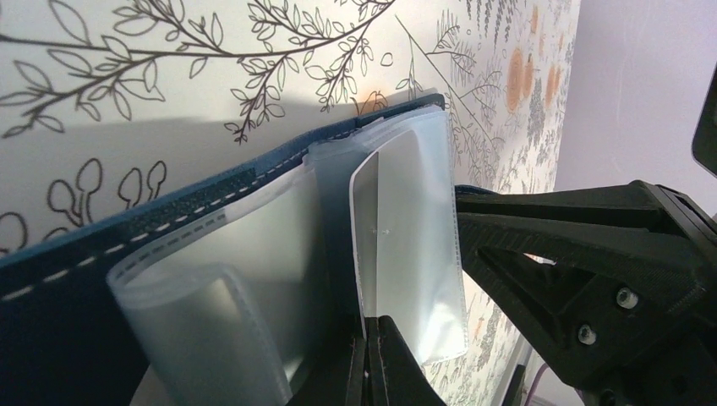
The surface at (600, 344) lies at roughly 0.13 m from the camera.
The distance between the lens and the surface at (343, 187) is 0.09 m.
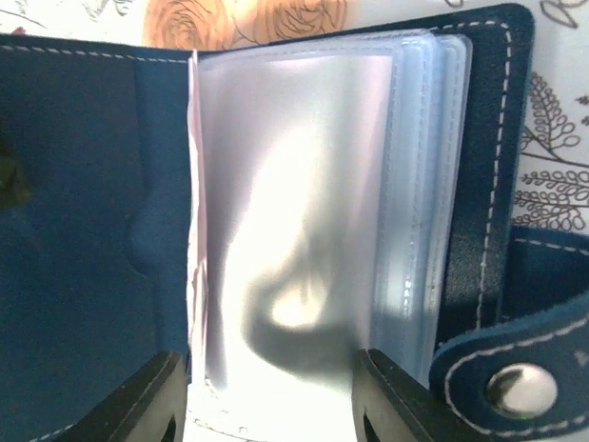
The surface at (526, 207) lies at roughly 0.08 m from the camera.
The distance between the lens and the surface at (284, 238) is 0.10 m.
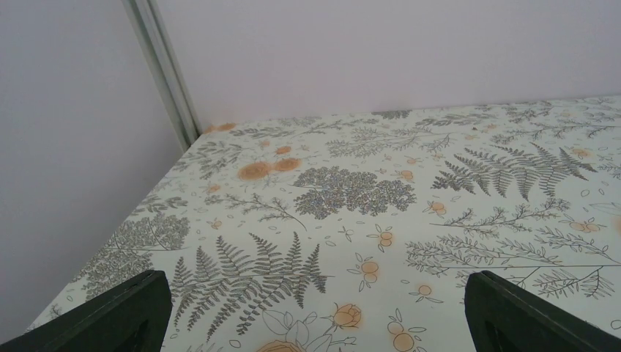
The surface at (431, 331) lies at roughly 0.20 m from the camera.
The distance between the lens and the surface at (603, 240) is 0.23 m.
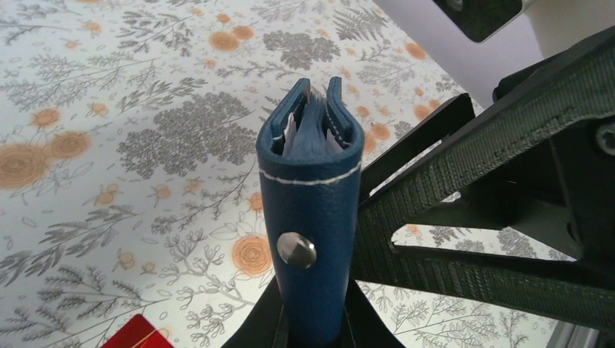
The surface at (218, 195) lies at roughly 0.32 m from the camera.
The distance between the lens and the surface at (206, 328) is 0.25 m.
